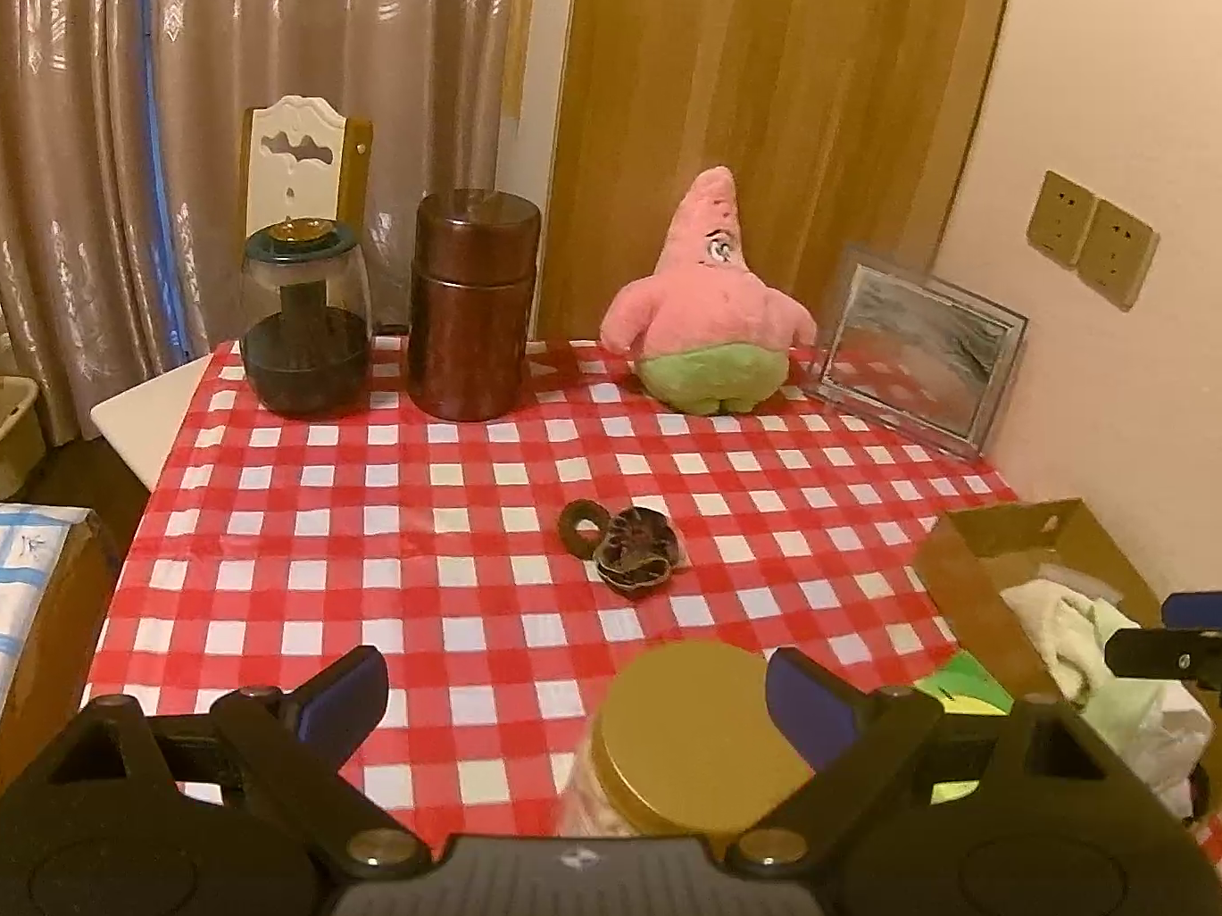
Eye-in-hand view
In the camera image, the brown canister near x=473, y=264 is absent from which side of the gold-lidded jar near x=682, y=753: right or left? right
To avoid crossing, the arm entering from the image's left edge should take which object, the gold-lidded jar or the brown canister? the brown canister
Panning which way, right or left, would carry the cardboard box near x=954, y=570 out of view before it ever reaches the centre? left
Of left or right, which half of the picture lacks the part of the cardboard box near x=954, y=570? left
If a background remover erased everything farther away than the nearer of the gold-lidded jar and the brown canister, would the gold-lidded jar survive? yes
